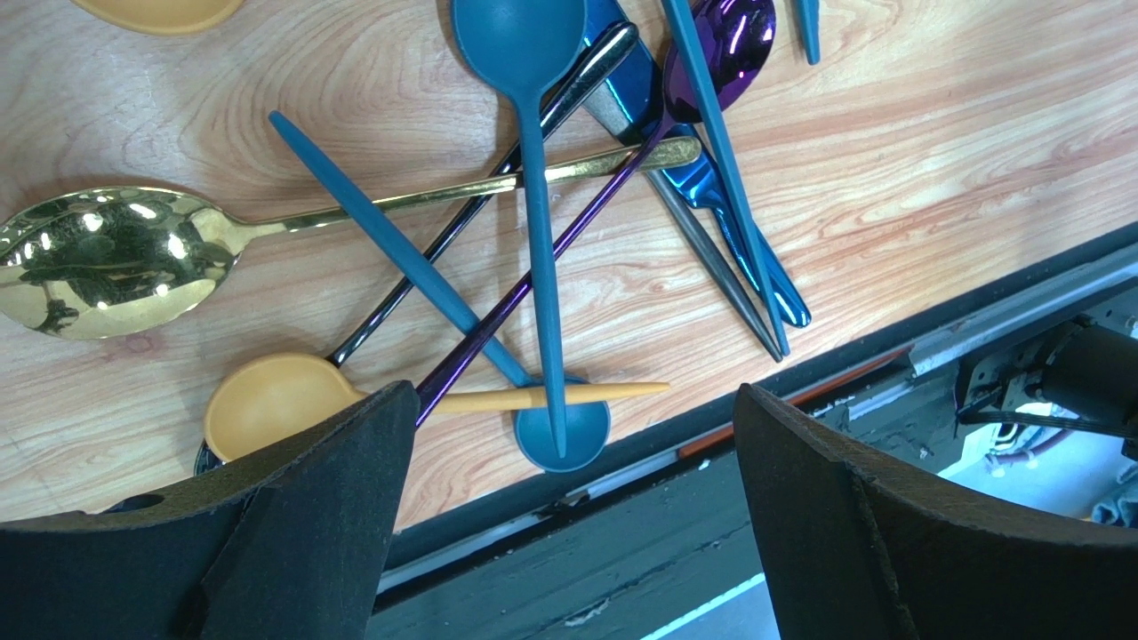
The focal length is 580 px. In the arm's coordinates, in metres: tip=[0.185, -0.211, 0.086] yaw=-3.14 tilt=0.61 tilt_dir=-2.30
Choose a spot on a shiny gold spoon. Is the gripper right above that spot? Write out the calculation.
Shiny gold spoon: pixel (108, 260)
Spot straight below the gripper: (496, 307)
Gap right in the image: about -0.101 m
Gap up in the image: about 0.034 m
Image right, in the arm's axes = (cos(yaw), sin(yaw)) = (cos(-3.14), sin(-3.14)) = (-1.000, -0.002)
Image up, in the arm's axes = (-sin(yaw), cos(yaw)) = (0.002, -1.000)
Move = gap right * image right + gap up * image up = -0.101 * (-1.000, -0.002) + 0.034 * (0.002, -1.000) = (0.101, -0.034) m
Target = tip + move = (0.185, -0.211) + (0.101, -0.034) = (0.286, -0.245) m
Length of the move = sqrt(0.101^2 + (-0.034)^2) = 0.107 m
Lined up (within 0.02 m)? 0.107 >= 0.02, so no
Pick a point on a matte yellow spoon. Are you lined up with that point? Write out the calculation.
Matte yellow spoon: pixel (275, 408)
Spot straight below the gripper: (496, 307)
Gap right in the image: about -0.075 m
Gap up in the image: about -0.023 m
Image right, in the arm's axes = (cos(yaw), sin(yaw)) = (cos(-3.14), sin(-3.14)) = (-1.000, -0.002)
Image up, in the arm's axes = (-sin(yaw), cos(yaw)) = (0.002, -1.000)
Move = gap right * image right + gap up * image up = -0.075 * (-1.000, -0.002) + (-0.023) * (0.002, -1.000) = (0.075, 0.023) m
Target = tip + move = (0.185, -0.211) + (0.075, 0.023) = (0.260, -0.188) m
Length of the move = sqrt(0.075^2 + 0.023^2) = 0.078 m
Lined up (within 0.02 m)? 0.078 >= 0.02, so no
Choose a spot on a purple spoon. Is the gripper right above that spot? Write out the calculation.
Purple spoon: pixel (727, 33)
Spot straight below the gripper: (496, 307)
Gap right in the image: about 0.087 m
Gap up in the image: about 0.089 m
Image right, in the arm's axes = (cos(yaw), sin(yaw)) = (cos(-3.14), sin(-3.14)) = (-1.000, -0.002)
Image up, in the arm's axes = (-sin(yaw), cos(yaw)) = (0.002, -1.000)
Move = gap right * image right + gap up * image up = 0.087 * (-1.000, -0.002) + 0.089 * (0.002, -1.000) = (-0.087, -0.089) m
Target = tip + move = (0.185, -0.211) + (-0.087, -0.089) = (0.098, -0.300) m
Length of the move = sqrt((-0.087)^2 + (-0.089)^2) = 0.124 m
Lined up (within 0.02 m)? 0.124 >= 0.02, so no
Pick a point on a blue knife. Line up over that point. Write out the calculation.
Blue knife: pixel (721, 214)
Spot straight below the gripper: (496, 307)
Gap right in the image: about 0.102 m
Gap up in the image: about 0.022 m
Image right, in the arm's axes = (cos(yaw), sin(yaw)) = (cos(-3.14), sin(-3.14)) = (-1.000, -0.002)
Image up, in the arm's axes = (-sin(yaw), cos(yaw)) = (0.002, -1.000)
Move = gap right * image right + gap up * image up = 0.102 * (-1.000, -0.002) + 0.022 * (0.002, -1.000) = (-0.102, -0.022) m
Target = tip + move = (0.185, -0.211) + (-0.102, -0.022) = (0.083, -0.233) m
Length of the move = sqrt((-0.102)^2 + (-0.022)^2) = 0.104 m
Lined up before the move (within 0.02 m)? 0.104 >= 0.02, so no
